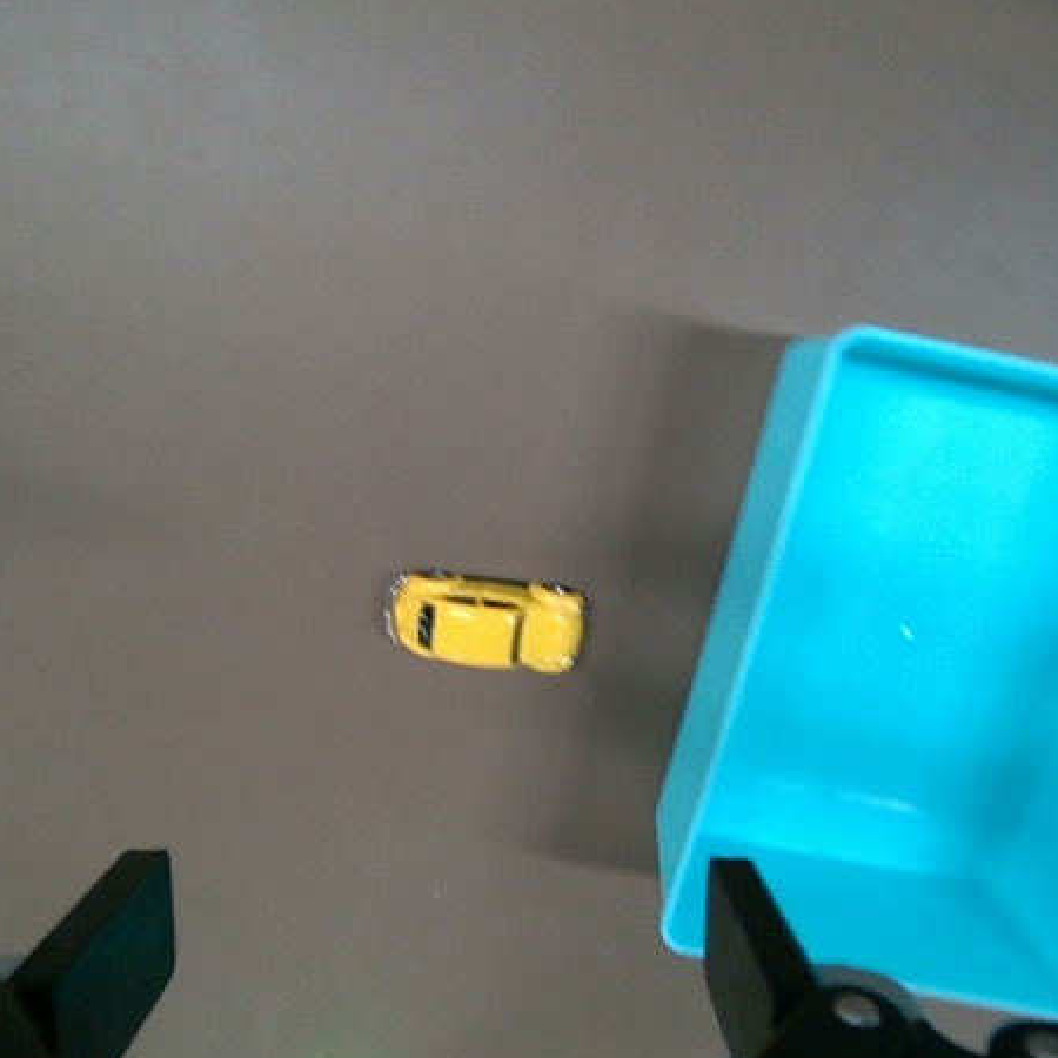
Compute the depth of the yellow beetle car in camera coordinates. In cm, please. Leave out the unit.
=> 49
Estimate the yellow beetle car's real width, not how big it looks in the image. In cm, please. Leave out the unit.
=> 5
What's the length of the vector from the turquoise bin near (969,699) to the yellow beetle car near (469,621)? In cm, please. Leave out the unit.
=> 30
